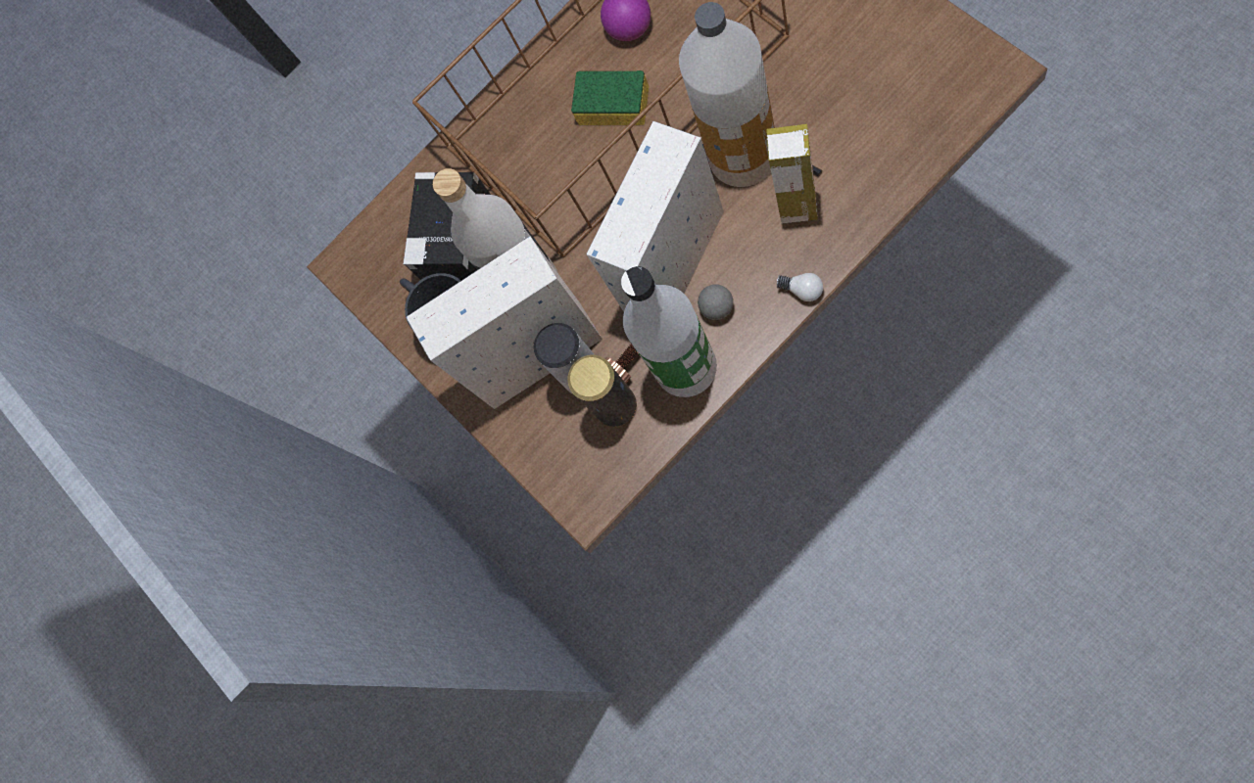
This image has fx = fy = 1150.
depth from camera for the can at pixel (559,350)
(in meters)
Answer: It's 1.28 m away.
depth from camera for the bottle at pixel (667,335)
(in meters)
Answer: It's 1.18 m away.
depth from camera for the ball at pixel (625,19)
(in meters)
Answer: It's 1.46 m away.
depth from camera for the sponge at pixel (609,97)
(in meters)
Answer: It's 1.46 m away.
depth from camera for pixel (705,350)
(in meters)
Answer: It's 1.29 m away.
depth from camera for pixel (609,376)
(in meters)
Answer: It's 1.26 m away.
Find the distance between pixel (757,391) and the camera. (in meters)
Answer: Depth: 2.23 m.
What's the camera's distance to pixel (759,408)? (in meters)
Answer: 2.22 m or so.
